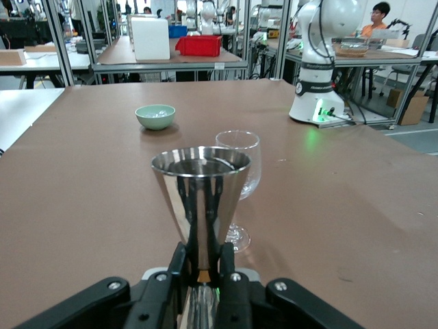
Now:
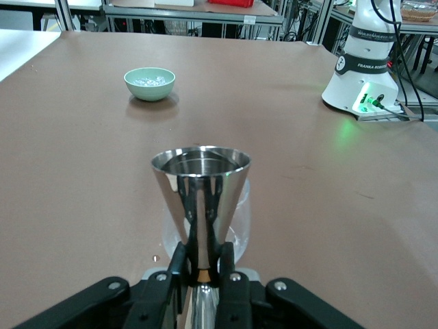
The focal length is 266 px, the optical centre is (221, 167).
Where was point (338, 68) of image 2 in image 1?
[297, 91]
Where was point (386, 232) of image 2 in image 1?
[347, 191]
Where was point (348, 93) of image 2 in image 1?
[308, 108]
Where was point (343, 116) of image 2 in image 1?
[307, 126]
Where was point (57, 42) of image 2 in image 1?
[64, 95]
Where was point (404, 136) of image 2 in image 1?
[354, 135]
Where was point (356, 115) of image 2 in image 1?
[316, 124]
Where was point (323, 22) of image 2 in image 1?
[280, 63]
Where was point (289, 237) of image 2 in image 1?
[282, 200]
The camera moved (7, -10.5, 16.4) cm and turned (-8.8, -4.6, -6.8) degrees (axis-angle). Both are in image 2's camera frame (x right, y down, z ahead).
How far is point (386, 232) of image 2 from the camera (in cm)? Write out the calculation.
Match in image 1: (347, 191)
Lens distortion: small
With the camera's turn undone = (347, 191) rotated by (8.8, 4.6, 6.8) degrees = (372, 167)
Disparity in y = 167 - 232 = -65 px
Pixels from centre = 167 - 167 = 0 px
Depth = (focal length * move down - pixels from centre * move ahead) / disparity = (266 * (-10.5) - 0 * 16.4) / (-65) = (-2793 - 0) / (-65) = -2793 / (-65) = 43.0 cm
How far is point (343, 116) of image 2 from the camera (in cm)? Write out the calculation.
Match in image 1: (307, 126)
Lens distortion: small
With the camera's turn undone = (307, 126) rotated by (8.8, 4.6, 6.8) degrees = (342, 94)
Disparity in y = 94 - 116 = -22 px
Pixels from centre = 94 - 167 = -73 px
Depth = (focal length * move down - pixels from centre * move ahead) / disparity = (266 * (-10.5) - (-73) * 16.4) / (-22) = (-2793 - (-1197.2)) / (-22) = -1595.8 / (-22) = 72.5 cm
